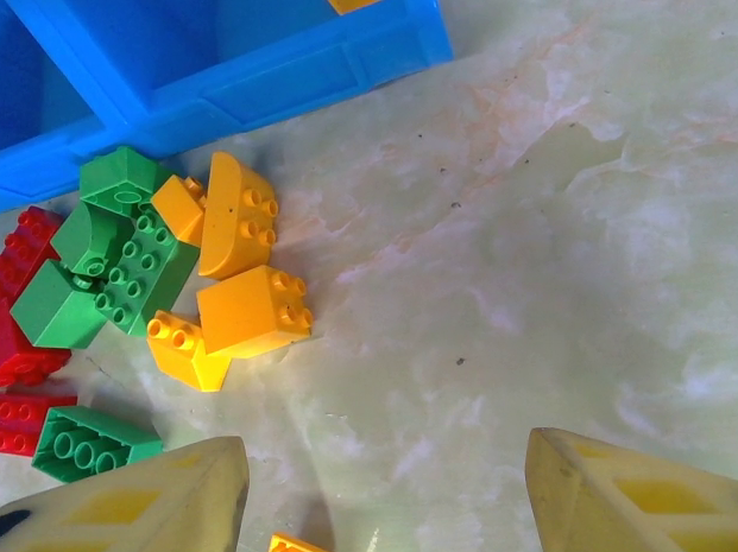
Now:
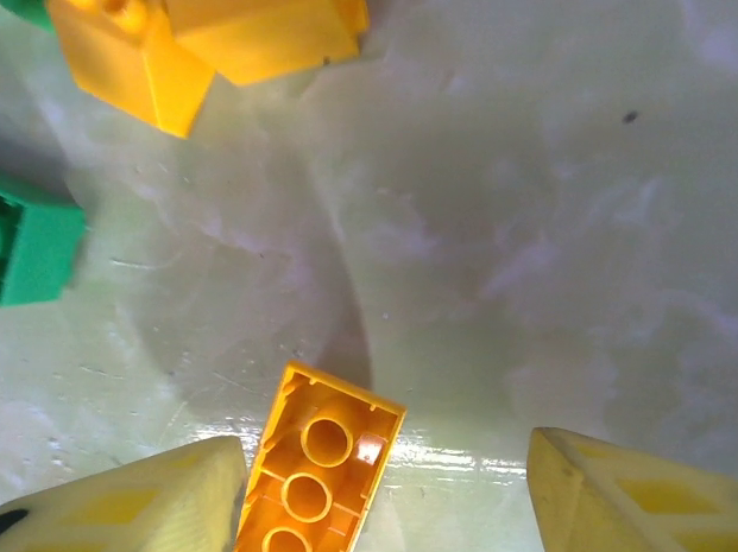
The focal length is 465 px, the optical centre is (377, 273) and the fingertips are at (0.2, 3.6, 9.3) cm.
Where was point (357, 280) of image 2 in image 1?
[320, 473]
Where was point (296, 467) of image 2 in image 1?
out of view
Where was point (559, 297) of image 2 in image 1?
[437, 476]
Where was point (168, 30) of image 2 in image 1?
[204, 350]
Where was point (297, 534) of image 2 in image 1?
out of view
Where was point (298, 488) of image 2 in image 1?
out of view
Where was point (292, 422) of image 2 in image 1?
out of view
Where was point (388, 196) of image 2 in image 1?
[333, 418]
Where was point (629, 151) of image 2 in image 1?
[463, 381]
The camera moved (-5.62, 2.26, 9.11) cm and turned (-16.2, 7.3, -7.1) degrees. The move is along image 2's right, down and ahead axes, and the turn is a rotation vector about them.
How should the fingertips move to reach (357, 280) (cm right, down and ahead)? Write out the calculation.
Match in image 1: (320, 473)
Lens distortion: small
With the camera's turn undone = (320, 473) rotated by (16.2, -7.3, 7.1) degrees = (249, 322)
Parallax in x = 249 − 357 = -108 px
Pixels from centre = 249 − 377 = -128 px
Depth = (focal length × move right − pixels from centre × move ahead) / parallax = (465 × (-5.62) − (-128) × 9.11) / (-108) = (-2613.3 − (-1166.08)) / (-108) = -1447.22 / (-108) = 13.4 cm
Right of the camera = (x − centre x) × depth / focal length = (357 − 377) × 13.4 / 465 = -0.6 cm
Down from the camera = (y − centre y) × depth / focal length = (280 − 273) × 13.4 / 465 = 0.2 cm
Offset = (right, down, depth) − fingertips = (-0.6, 0.2, 13.4) − (0.2, 3.6, 9.3) = (-0.8, -3.4, 4.1) cm
Between the fingers? no
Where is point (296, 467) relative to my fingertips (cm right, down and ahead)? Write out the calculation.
Match in image 1: out of view, so can't triangulate
Depth by eye ≈ 11.9 cm
Right of the camera = (x − centre x) × depth / focal length = (296 − 377) × 11.9 / 465 = -2.1 cm
Down from the camera = (y − centre y) × depth / focal length = (467 − 273) × 11.9 / 465 = 5.0 cm
Offset = (right, down, depth) − fingertips = (-2.1, 5.0, 11.9) − (0.2, 3.6, 9.3) = (-2.3, 1.4, 2.6) cm
Between the fingers? no
